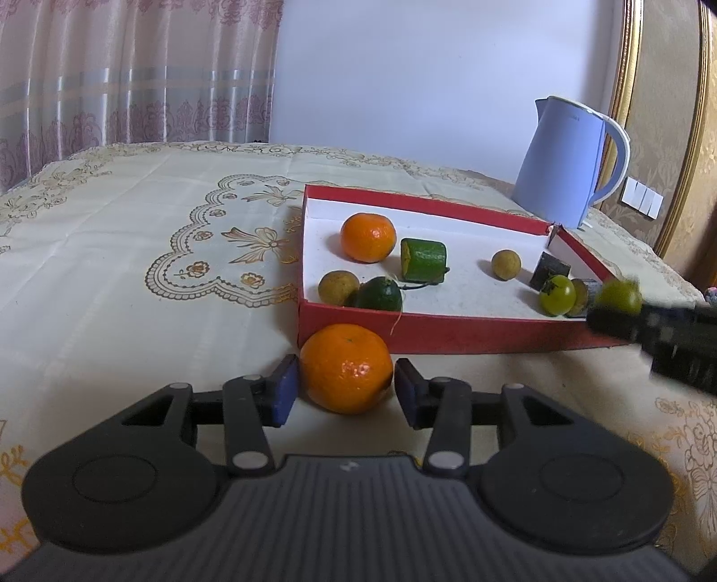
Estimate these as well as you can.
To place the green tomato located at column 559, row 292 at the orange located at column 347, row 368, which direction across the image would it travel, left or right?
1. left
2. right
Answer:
1.
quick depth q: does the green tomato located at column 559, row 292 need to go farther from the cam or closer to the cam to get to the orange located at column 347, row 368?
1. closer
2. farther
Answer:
1.
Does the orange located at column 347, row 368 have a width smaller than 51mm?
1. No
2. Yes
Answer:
2.
